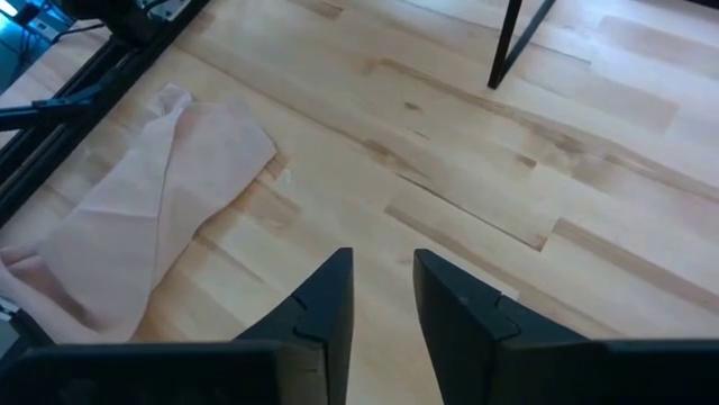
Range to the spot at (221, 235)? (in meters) Approximately 0.415 m.
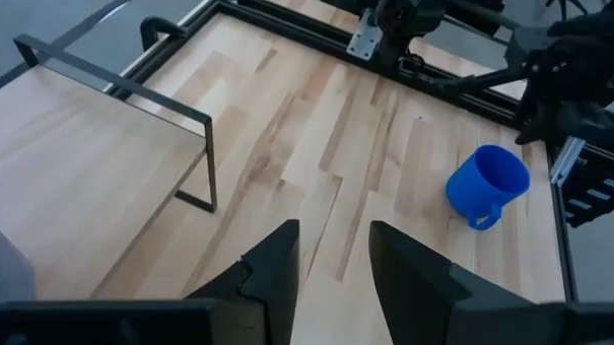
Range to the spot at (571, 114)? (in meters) Approximately 0.329 m.
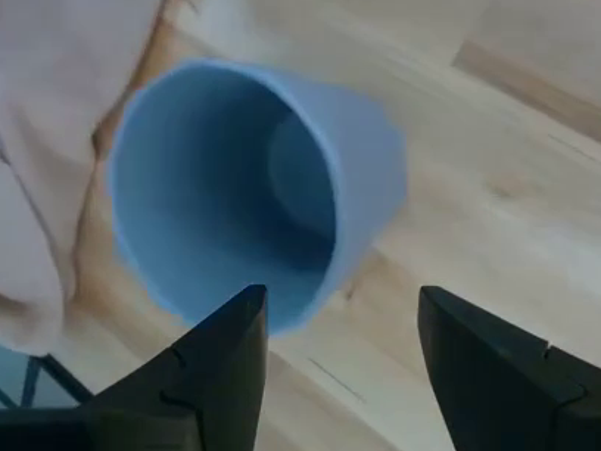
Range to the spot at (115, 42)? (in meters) Approximately 0.262 m.
